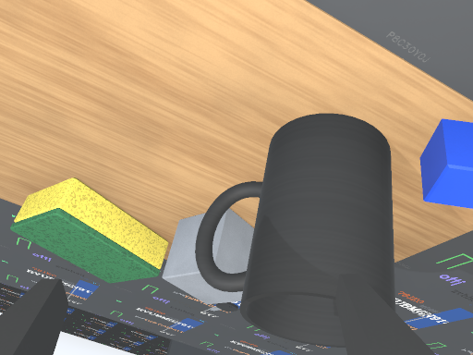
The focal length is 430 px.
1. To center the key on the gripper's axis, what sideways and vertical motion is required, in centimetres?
0.2 cm to the right and 30.4 cm down, roughly.
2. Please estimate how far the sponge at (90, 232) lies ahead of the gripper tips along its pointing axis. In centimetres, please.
Something like 16.9 cm.
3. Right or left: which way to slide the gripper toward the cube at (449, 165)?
Confirmed: right.
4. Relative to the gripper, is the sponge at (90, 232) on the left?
yep
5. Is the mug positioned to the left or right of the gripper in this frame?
The answer is right.
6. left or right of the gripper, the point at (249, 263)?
Right, as far as I can tell.
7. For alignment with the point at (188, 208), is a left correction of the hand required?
yep
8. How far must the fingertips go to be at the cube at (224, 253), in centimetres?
The fingertips are 18.1 cm from the cube at (224, 253).
